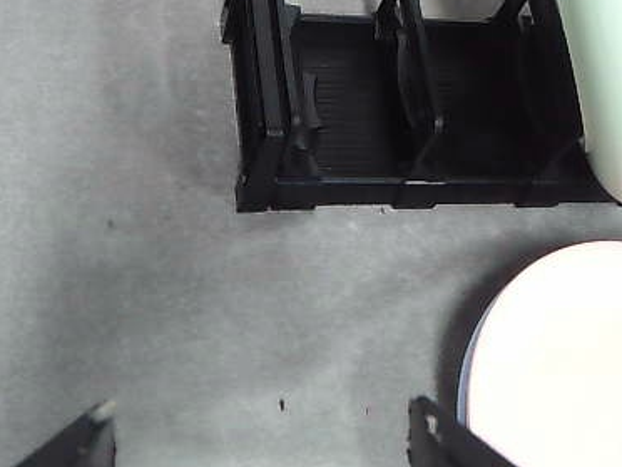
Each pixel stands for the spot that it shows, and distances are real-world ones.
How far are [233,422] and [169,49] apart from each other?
209 mm

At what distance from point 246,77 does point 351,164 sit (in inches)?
2.90

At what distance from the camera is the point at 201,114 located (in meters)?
0.41

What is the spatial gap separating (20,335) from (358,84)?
229 millimetres

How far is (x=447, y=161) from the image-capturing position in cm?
41.9

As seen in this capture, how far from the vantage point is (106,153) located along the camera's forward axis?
0.39 meters

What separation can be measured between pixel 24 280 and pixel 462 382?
21.8 centimetres

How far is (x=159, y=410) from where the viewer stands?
347mm

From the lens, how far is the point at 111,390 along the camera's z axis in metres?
0.34

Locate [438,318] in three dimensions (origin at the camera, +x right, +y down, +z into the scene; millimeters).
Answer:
(66, 45, 400)

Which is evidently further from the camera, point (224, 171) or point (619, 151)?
point (224, 171)

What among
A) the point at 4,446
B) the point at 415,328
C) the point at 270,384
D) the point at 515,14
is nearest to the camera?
the point at 4,446

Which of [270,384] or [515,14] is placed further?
[515,14]

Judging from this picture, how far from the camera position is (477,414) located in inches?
14.86

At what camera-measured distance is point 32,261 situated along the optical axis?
0.36 meters

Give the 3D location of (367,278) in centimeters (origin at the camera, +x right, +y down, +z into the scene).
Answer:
(2.9, 2.4, 39.9)

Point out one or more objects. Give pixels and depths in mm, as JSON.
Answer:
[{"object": "rack", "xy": [350, 109], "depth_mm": 430}, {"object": "green plate", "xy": [604, 24], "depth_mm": 301}]

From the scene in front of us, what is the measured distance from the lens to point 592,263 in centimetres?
41.2
